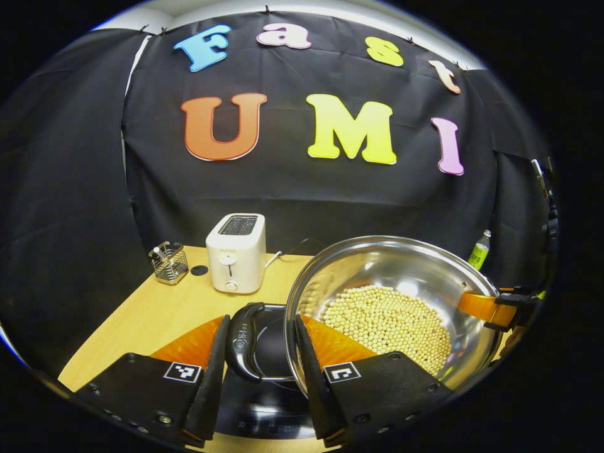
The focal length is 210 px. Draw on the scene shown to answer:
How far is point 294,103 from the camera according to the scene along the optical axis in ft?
1.91

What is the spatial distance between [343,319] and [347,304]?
0.080ft

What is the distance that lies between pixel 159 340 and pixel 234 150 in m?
0.65

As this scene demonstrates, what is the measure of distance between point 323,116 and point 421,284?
0.65m

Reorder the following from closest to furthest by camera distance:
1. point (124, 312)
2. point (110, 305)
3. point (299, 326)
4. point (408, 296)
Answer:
point (299, 326)
point (408, 296)
point (124, 312)
point (110, 305)

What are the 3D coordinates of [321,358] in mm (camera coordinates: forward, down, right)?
(83, 77, 14)

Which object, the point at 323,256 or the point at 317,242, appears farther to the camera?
the point at 317,242

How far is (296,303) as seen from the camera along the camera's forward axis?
151mm

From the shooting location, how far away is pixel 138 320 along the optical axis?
26.9 centimetres

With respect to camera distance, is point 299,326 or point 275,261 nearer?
point 299,326

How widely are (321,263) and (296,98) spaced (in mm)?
665

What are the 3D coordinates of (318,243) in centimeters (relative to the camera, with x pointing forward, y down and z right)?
(73.4, 6.9, 6.2)

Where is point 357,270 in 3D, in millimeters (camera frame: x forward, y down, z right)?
(252, 64, 74)

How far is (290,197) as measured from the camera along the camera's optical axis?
26.82 inches

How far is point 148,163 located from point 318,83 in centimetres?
72.2

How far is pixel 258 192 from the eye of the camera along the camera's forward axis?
2.169 feet

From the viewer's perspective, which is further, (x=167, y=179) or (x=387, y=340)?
(x=167, y=179)

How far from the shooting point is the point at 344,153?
26.05 inches

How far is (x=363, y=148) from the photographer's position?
2.163 ft

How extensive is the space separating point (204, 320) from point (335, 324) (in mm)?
281

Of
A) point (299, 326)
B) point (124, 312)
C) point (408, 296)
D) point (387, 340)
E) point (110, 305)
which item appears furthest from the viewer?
point (110, 305)

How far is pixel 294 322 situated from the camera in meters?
0.13

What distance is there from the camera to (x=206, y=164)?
1.965ft
